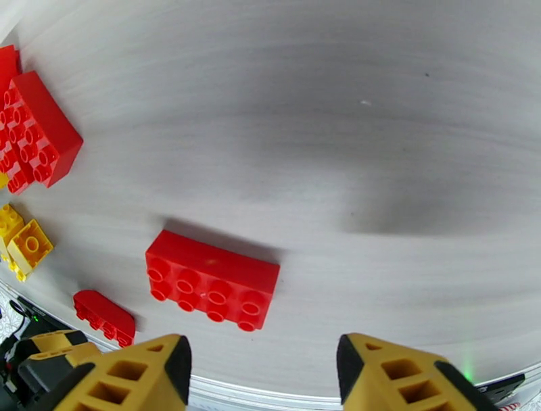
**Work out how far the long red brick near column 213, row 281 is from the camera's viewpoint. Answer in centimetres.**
12.4 cm

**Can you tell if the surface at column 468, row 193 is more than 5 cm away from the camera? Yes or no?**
yes

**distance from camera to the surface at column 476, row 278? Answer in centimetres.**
11.5 cm

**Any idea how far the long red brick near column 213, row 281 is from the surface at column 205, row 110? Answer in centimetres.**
7.3 cm

